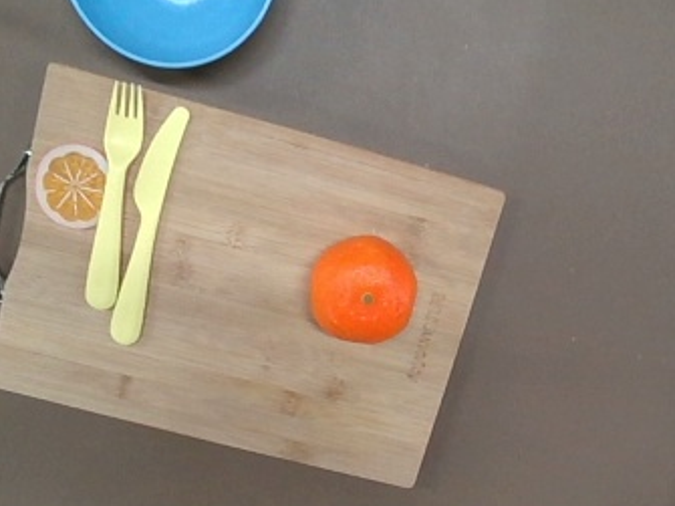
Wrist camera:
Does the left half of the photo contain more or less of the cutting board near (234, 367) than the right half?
More

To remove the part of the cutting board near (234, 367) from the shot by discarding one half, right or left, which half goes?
Left

